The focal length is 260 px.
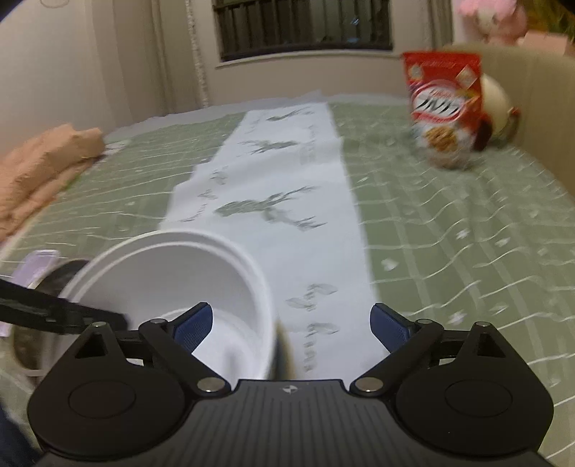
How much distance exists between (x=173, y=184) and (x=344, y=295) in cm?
40.1

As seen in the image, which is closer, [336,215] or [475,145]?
[336,215]

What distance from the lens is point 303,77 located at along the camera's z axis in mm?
1843

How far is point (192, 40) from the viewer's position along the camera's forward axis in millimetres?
1629

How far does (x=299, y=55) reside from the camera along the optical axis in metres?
1.74

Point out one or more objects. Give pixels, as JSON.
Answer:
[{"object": "peach cloth", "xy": [42, 172]}]

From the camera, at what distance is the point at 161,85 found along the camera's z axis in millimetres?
1860

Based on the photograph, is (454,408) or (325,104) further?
(325,104)

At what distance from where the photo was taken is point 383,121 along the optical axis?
2.291 ft

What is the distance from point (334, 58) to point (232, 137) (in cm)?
160.3

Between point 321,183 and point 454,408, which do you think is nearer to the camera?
point 454,408

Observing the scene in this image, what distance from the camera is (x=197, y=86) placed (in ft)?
6.17

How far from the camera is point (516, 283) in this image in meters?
0.20

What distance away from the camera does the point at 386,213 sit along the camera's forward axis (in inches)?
13.66

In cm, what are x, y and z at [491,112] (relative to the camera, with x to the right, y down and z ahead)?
(47.6, -30.6, 44.4)

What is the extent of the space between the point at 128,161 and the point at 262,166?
0.54 metres

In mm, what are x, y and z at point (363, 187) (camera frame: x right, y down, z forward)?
(116, -84, 407)

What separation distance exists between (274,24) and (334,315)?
7.630ft
